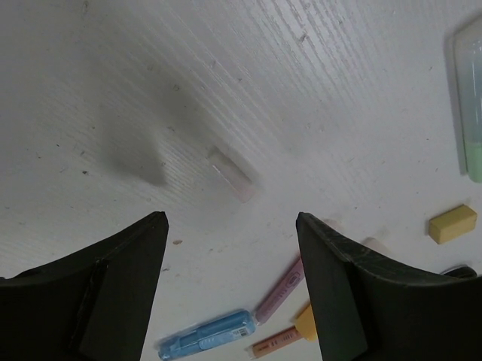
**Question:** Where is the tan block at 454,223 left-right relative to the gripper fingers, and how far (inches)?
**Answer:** right by 6.9

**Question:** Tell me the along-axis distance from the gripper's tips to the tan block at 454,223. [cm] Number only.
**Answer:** 4.1

